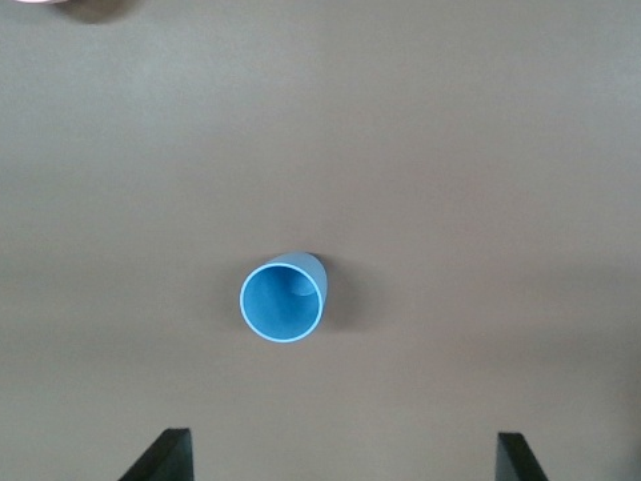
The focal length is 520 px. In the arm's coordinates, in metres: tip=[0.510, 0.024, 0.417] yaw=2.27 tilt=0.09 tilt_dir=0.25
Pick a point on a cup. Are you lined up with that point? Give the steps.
Cup: pixel (283, 293)
Where the gripper would land: (384, 236)
Offset right in the picture ≈ -0.111 m
Offset up in the picture ≈ -0.061 m
Picture right, in the arm's axes = (cos(yaw), sin(yaw)) = (cos(2.27), sin(2.27)) = (-0.644, 0.765)
Picture up, in the arm's axes = (-sin(yaw), cos(yaw)) = (-0.765, -0.644)
Move = offset right * picture right + offset up * picture up = -0.111 * (-0.644, 0.765) + (-0.061) * (-0.765, -0.644) = (0.118, -0.046) m
Goal = tip + move = (0.510, 0.024) + (0.118, -0.046) = (0.628, -0.022) m
Distance to move = sqrt(0.118^2 + (-0.046)^2) = 0.127 m
Lined up (within 0.02 m)? 0.127 >= 0.02, so no
